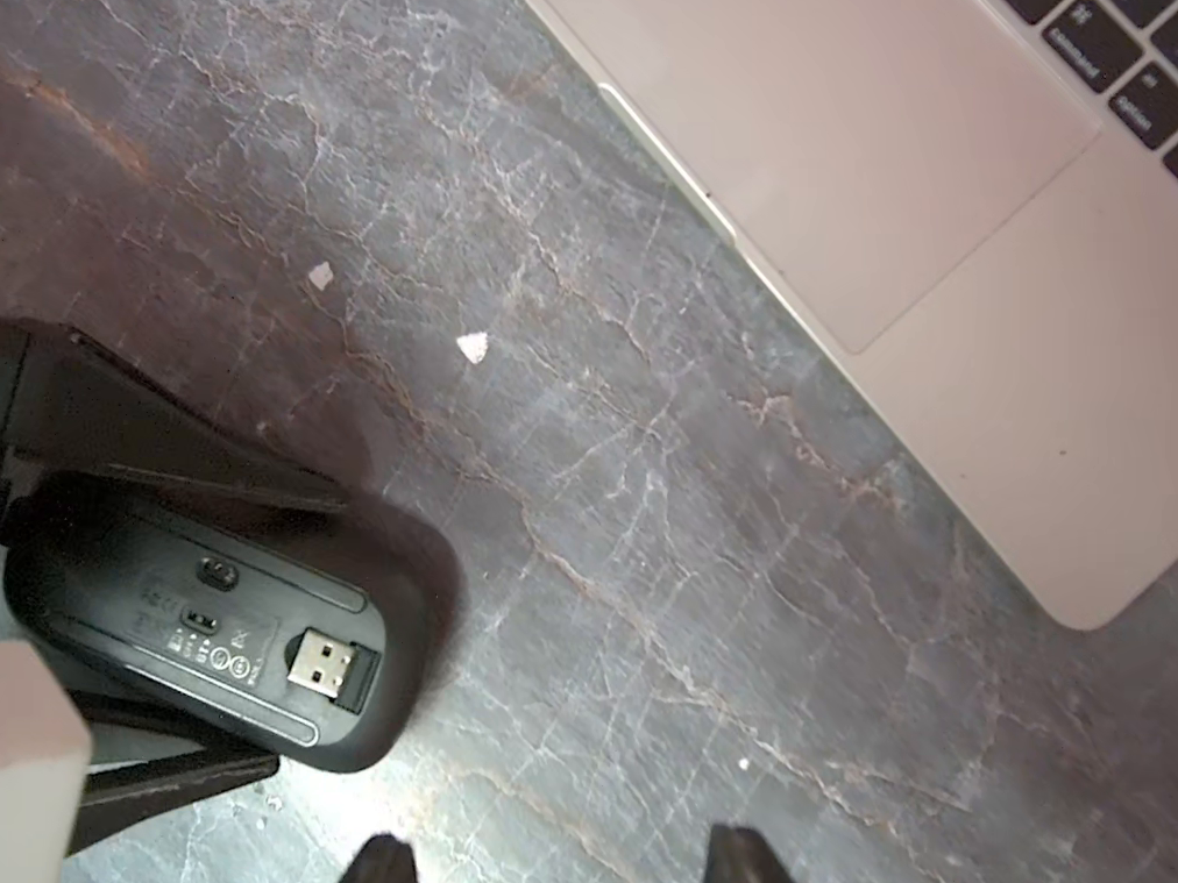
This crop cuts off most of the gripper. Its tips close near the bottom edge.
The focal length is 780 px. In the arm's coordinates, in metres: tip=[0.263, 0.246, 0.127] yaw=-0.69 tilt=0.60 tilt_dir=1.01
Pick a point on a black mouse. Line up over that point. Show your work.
Black mouse: pixel (175, 595)
Spot straight below the gripper: (595, 697)
Offset right in the image ≈ -0.101 m
Offset up in the image ≈ 0.025 m
Image right, in the arm's axes = (cos(yaw), sin(yaw)) = (cos(-0.69), sin(-0.69)) = (0.771, -0.637)
Image up, in the arm's axes = (-sin(yaw), cos(yaw)) = (0.637, 0.771)
Move = offset right · image right + offset up · image up = -0.101 · (0.771, -0.637) + 0.025 · (0.637, 0.771) = (-0.062, 0.084) m
New position = tip + move = (0.263, 0.246) + (-0.062, 0.084) = (0.201, 0.330) m
Distance to move = √((-0.062)² + 0.084²) = 0.104 m
Lined up before the move (within 0.02 m)? 0.104 ≥ 0.02, so no
